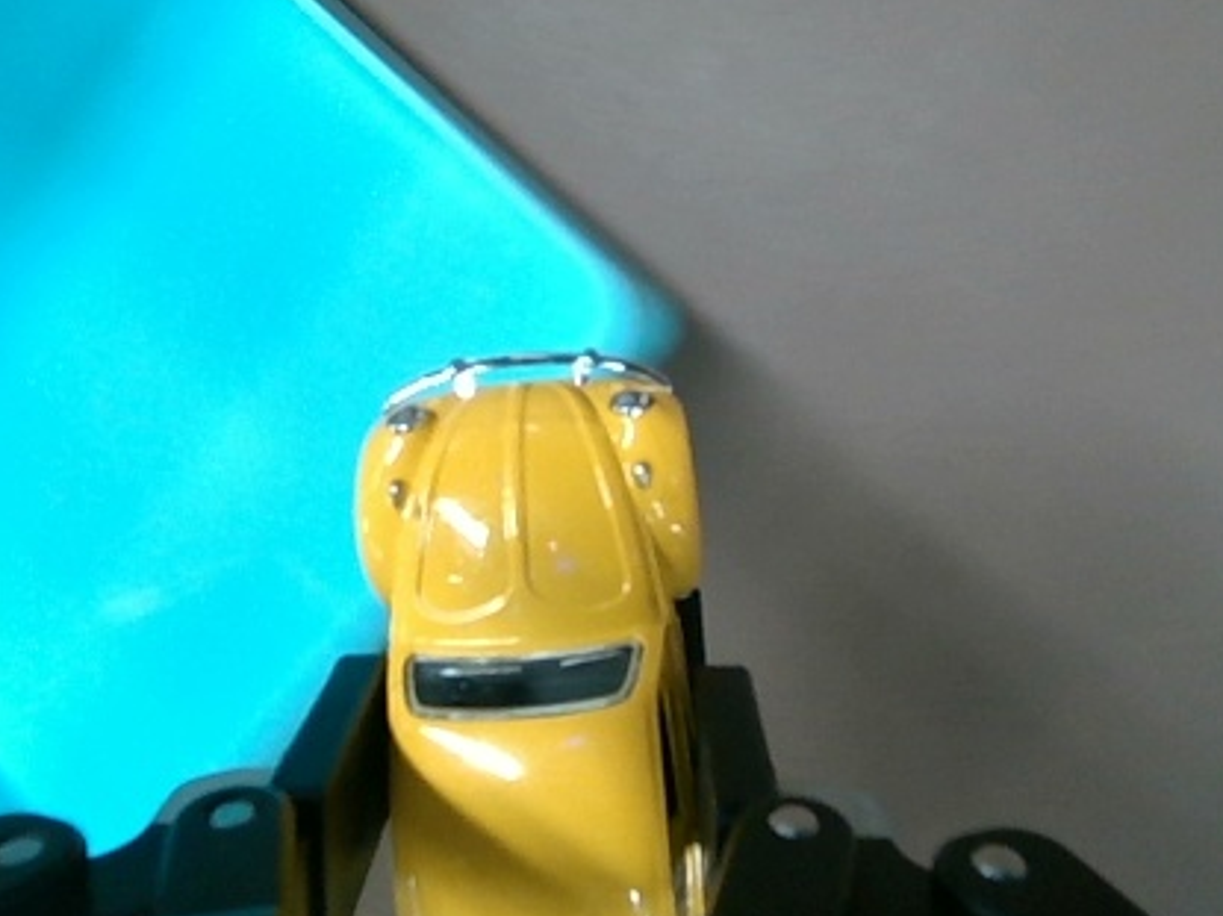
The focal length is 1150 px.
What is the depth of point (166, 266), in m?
0.407
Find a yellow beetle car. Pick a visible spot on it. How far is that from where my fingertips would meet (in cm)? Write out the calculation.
Where the fingertips would meet: at (541, 765), depth ≈ 16.4 cm
Yellow beetle car: at (528, 534), depth ≈ 15.1 cm
Forward = object depth - fingertip depth = 15.1 - 16.4 = -1.3 cm
Right of the fingertips ≈ -0.1 cm
Down from the fingertips ≈ -3.6 cm
Straight-line distance = √(forward² + right² + down²) = √((-1.3)² + (-0.1)² + (-3.6)²) = 3.8 cm
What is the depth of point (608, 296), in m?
0.264
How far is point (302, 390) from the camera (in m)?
0.393
